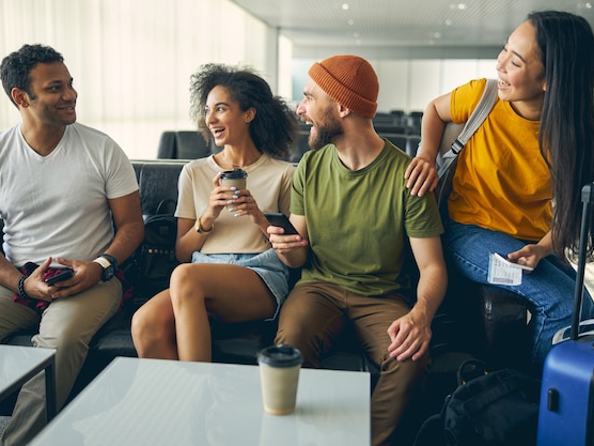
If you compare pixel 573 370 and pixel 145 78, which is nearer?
pixel 573 370

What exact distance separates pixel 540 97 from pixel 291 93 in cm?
1732

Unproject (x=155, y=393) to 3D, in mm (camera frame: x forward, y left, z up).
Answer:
(1311, 293, -352)

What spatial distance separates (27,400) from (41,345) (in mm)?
203

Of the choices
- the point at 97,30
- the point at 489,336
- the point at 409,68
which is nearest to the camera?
the point at 489,336

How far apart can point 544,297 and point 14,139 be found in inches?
69.5

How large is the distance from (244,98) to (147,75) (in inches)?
214

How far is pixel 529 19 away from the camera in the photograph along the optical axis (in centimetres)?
188

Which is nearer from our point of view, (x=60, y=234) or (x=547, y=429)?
(x=547, y=429)

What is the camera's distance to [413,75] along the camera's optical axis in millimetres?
18215

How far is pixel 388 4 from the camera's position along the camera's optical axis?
10.8 meters

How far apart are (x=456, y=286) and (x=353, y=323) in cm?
38

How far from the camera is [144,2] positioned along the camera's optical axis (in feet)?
23.1

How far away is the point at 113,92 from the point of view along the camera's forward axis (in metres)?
6.26

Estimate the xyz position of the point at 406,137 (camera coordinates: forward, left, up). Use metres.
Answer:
(3.14, -0.54, 0.42)

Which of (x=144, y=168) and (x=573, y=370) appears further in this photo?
(x=144, y=168)

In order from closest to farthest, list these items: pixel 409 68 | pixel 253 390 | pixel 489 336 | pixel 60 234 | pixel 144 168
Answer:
pixel 253 390, pixel 489 336, pixel 60 234, pixel 144 168, pixel 409 68

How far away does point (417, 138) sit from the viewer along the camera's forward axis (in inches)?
121

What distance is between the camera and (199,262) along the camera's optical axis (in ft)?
6.56

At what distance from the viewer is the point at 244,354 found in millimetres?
1800

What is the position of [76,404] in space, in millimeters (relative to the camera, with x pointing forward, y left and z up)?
(1257, 439, -361)

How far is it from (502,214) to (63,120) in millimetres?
1459

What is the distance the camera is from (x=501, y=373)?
1.57m
